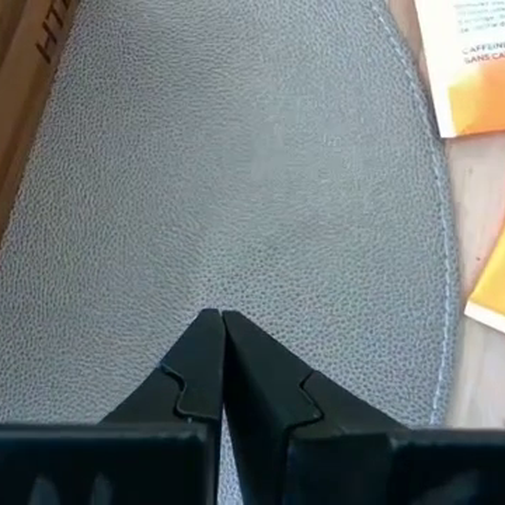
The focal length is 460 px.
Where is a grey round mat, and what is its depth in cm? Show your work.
Pixel: (225, 167)
Edge pixels: (14, 209), (451, 212)
Apparent span = sqrt((451 - 14)**2 + (212 - 209)**2) = 437 px
Real span ~ 14.2 cm
Distance from the camera = focal length * real span / apparent span = 460 * 14.2 / 437 = 14.9 cm
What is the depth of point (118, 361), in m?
0.145
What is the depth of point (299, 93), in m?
0.150
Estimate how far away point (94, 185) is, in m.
0.154
